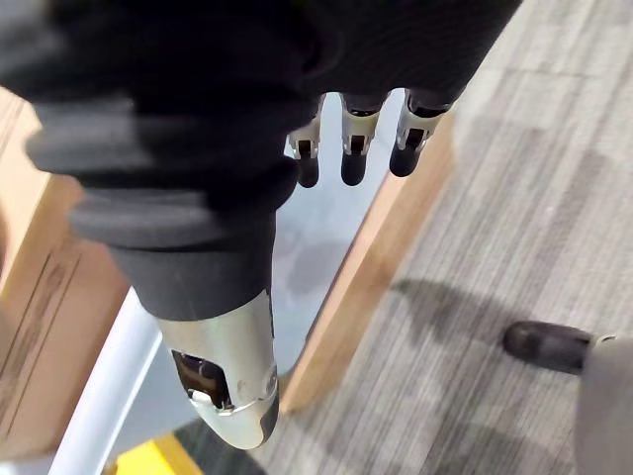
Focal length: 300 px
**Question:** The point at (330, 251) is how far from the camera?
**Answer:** 348 mm

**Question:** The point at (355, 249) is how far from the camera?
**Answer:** 389 mm

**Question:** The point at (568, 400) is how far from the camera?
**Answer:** 446 mm

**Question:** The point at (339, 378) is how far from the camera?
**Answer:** 609 mm

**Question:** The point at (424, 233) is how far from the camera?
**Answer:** 588 mm

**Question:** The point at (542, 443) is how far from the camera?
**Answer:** 449 mm

